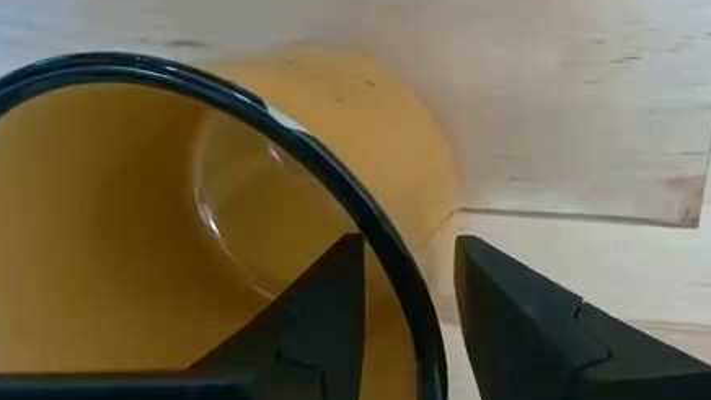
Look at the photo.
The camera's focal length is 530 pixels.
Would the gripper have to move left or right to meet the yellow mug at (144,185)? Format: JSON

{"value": "left"}

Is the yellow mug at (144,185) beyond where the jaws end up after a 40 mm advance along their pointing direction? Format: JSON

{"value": true}

